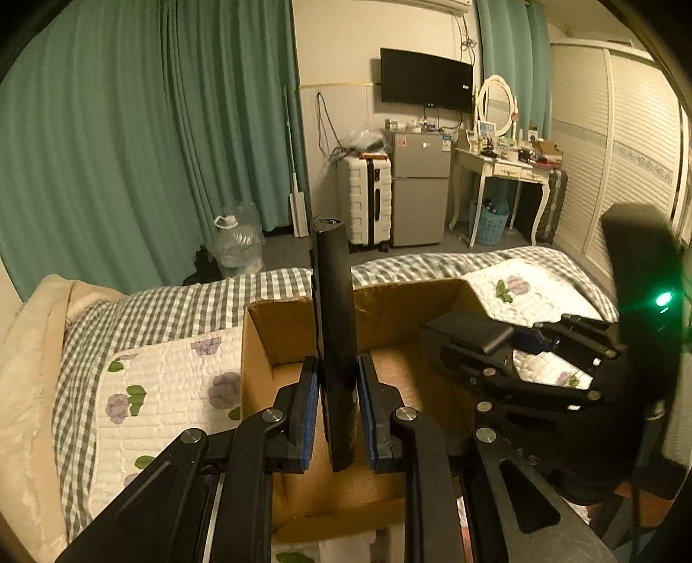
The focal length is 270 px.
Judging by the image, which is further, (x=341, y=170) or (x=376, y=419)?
(x=341, y=170)

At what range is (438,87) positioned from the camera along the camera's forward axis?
136.3 cm

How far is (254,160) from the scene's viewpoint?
1705 millimetres

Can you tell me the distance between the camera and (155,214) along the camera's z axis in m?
1.256

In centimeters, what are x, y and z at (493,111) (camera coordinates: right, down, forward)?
(124.0, -144.5, 142.8)

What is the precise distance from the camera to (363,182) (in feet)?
4.848

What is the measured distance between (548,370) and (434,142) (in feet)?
5.239

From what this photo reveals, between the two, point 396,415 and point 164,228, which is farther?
point 164,228

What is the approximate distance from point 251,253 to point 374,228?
79.1 cm

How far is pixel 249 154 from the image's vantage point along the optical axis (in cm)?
169.0

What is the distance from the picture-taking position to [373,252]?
1801 mm

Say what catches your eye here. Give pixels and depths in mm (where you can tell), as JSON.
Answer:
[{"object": "white suitcase", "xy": [366, 203], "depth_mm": 1567}, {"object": "adapter", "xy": [472, 331], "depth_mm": 157}, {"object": "open cardboard box", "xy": [276, 333], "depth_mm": 245}, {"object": "small fridge", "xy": [420, 186], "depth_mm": 1547}, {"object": "dressing table", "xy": [502, 169], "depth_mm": 1384}, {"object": "water jug", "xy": [237, 247]}]

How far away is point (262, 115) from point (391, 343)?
75.99 inches

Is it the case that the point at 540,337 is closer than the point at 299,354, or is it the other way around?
the point at 540,337

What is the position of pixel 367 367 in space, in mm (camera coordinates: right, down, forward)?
(13, 29, 105)

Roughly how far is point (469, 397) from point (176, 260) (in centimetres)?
174.7

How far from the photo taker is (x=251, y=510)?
0.042 m

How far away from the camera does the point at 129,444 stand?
8.18 inches
